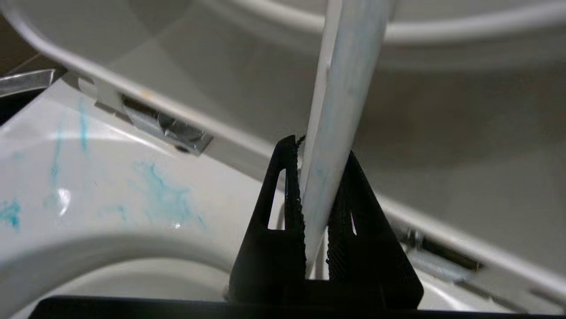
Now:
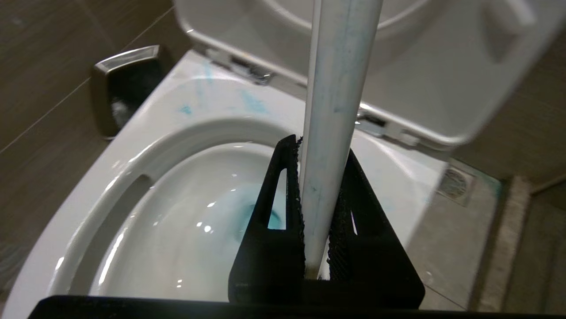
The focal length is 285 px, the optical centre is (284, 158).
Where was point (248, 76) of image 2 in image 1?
[163, 134]
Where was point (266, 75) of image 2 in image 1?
[196, 136]
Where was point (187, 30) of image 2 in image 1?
[30, 40]
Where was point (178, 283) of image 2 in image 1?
out of view
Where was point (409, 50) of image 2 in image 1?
out of view
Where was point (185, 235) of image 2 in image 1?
out of view
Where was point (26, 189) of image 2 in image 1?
out of view
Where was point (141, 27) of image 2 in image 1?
hidden
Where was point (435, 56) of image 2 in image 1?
out of view
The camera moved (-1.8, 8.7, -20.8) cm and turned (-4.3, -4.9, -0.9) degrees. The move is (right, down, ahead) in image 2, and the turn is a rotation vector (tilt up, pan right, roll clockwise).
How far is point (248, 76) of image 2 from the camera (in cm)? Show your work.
In image 1: (163, 134)
Lens distortion: small
With the camera's turn undone = (163, 134) rotated by (4.3, 4.9, 0.9) degrees = (190, 112)
Shift in x = 190 − 248 = -58 px
Pixels from centre = 190 − 284 = -94 px
Depth = (focal length × move right − pixels from centre × move ahead) / shift = (285 × (-1.8) − (-94) × (-20.8)) / (-58) = (-513 − 1955.2) / (-58) = -2468.2 / (-58) = 42.6 cm
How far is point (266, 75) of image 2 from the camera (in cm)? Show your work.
In image 1: (196, 136)
Lens distortion: small
With the camera's turn undone = (196, 136) rotated by (4.3, 4.9, 0.9) degrees = (222, 114)
Shift in x = 222 − 266 = -44 px
Pixels from centre = 222 − 284 = -62 px
Depth = (focal length × move right − pixels from centre × move ahead) / shift = (285 × (-1.8) − (-62) × (-20.8)) / (-44) = (-513 − 1289.6) / (-44) = -1802.6 / (-44) = 41.0 cm
